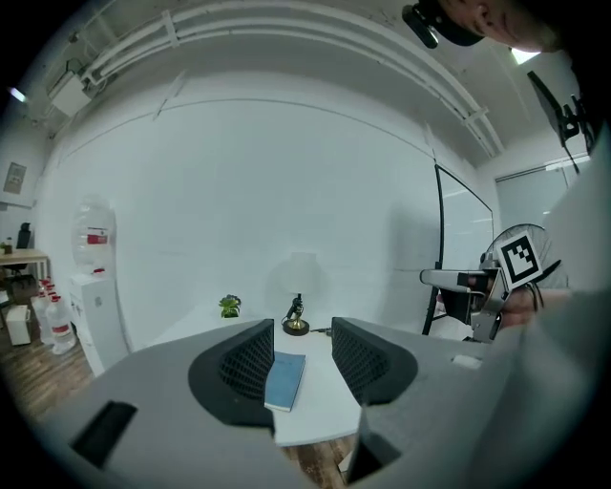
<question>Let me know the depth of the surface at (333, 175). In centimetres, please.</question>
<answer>Approximately 84.3 cm.</answer>
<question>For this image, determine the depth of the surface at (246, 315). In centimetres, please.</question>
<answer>Approximately 71.2 cm.</answer>
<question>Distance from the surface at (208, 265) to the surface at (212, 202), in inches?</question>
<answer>Approximately 13.7 in.</answer>
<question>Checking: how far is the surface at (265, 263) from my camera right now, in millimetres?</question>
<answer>Approximately 748 mm.</answer>
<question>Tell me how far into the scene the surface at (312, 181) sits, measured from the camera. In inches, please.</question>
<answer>Approximately 32.1 in.</answer>
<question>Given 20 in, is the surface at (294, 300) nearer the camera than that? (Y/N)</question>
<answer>N.</answer>
